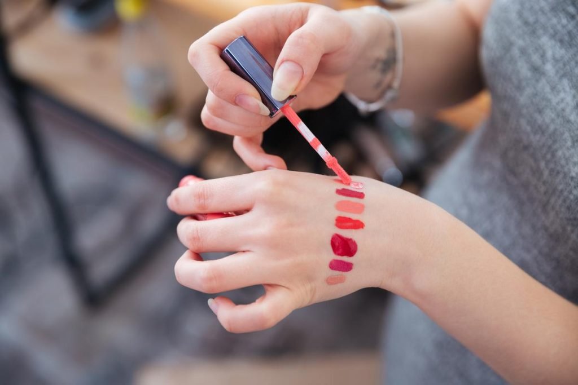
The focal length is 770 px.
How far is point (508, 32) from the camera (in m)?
0.445
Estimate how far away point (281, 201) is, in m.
0.387
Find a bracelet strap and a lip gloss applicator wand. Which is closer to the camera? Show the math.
Bracelet strap: at (397, 75), depth ≈ 48.3 cm
Lip gloss applicator wand: at (263, 83), depth ≈ 39.0 cm
Depths: 39.0 < 48.3
Answer: lip gloss applicator wand
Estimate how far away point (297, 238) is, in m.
0.383
